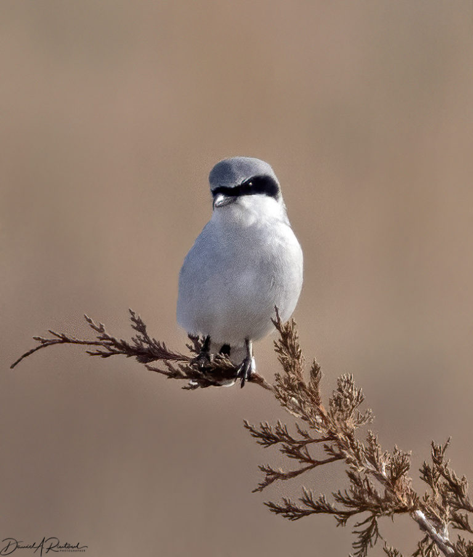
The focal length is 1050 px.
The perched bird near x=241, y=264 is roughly 0.06 metres across.
